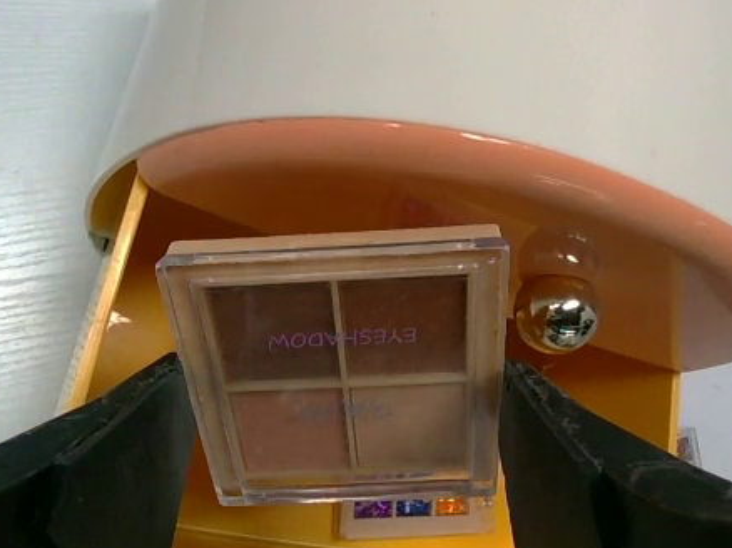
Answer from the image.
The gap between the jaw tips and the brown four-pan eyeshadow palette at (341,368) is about 0.5 inches.
